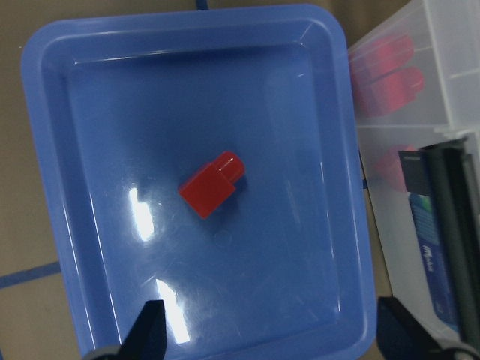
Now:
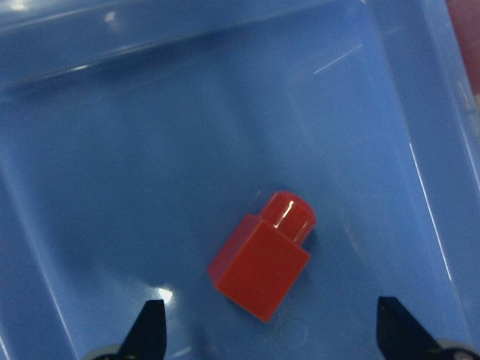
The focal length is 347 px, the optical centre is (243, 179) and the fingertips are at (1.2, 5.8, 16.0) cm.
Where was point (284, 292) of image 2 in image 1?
[217, 205]
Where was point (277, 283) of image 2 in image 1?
[214, 198]
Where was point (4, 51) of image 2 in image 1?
[86, 44]
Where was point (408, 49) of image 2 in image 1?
[326, 83]
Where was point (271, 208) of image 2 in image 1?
[219, 160]
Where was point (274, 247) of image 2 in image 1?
[215, 179]
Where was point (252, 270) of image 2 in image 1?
[201, 188]
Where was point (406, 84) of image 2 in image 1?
[322, 104]
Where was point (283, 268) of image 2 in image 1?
[219, 191]
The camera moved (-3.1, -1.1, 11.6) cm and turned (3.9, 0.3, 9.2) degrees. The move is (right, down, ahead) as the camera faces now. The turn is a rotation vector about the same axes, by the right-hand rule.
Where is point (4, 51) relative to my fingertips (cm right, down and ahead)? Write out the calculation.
Match in image 1: (86, 44)
Lens distortion: small
Corrected for the turn = (86, 44) rotated by (-3.9, -0.3, -9.2) degrees = (70, 96)
Parallax in x = 70 - 4 = 66 px
Pixels from centre = 70 - 243 = -173 px
Depth = (focal length * move right - pixels from centre * move ahead) / parallax = (347 * (-3.1) - (-173) * 11.6) / 66 = (-1075.7 - (-2006.8)) / 66 = 931.1 / 66 = 14.1 cm
Right of the camera = (x - centre x) * depth / focal length = (4 - 243) * 14.1 / 347 = -9.7 cm
Down from the camera = (y - centre y) * depth / focal length = (51 - 179) * 14.1 / 347 = -5.2 cm
Offset = (right, down, depth) - fingertips = (-9.7, -5.2, 14.1) - (1.2, 5.8, 16.0) = (-10.9, -11.0, -1.9) cm
If I closed now, would that point be between the fingertips? no
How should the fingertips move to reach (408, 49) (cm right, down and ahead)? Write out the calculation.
Match in image 1: (326, 83)
Lens distortion: small
Corrected for the turn = (326, 83) rotated by (-3.9, -0.3, -9.2) degrees = (308, 96)
Parallax in x = 308 - 408 = -100 px
Pixels from centre = 308 - 243 = 65 px
Depth = (focal length * move right - pixels from centre * move ahead) / parallax = (347 * (-3.1) - 65 * 11.6) / (-100) = (-1075.7 - 754) / (-100) = -1829.7 / (-100) = 18.3 cm
Right of the camera = (x - centre x) * depth / focal length = (408 - 243) * 18.3 / 347 = 8.7 cm
Down from the camera = (y - centre y) * depth / focal length = (49 - 179) * 18.3 / 347 = -6.9 cm
Offset = (right, down, depth) - fingertips = (8.7, -6.9, 18.3) - (1.2, 5.8, 16.0) = (7.5, -12.7, 2.3) cm
If I closed now, would that point be between the fingertips? no
